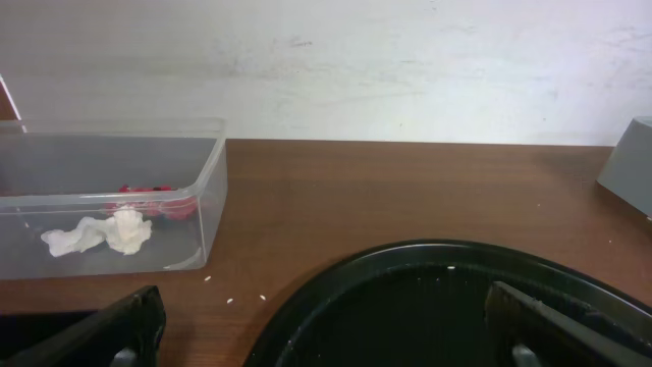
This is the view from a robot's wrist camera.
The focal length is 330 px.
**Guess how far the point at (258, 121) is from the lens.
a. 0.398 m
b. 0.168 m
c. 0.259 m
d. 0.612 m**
d

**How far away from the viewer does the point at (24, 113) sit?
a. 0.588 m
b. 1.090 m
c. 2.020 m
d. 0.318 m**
a

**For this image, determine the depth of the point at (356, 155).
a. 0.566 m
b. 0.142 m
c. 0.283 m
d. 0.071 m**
a

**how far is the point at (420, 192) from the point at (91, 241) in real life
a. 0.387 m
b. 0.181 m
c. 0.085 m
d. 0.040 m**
a

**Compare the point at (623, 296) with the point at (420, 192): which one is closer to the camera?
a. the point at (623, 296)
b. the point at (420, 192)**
a

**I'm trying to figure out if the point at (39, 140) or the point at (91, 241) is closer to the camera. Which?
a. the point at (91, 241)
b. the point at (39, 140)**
a

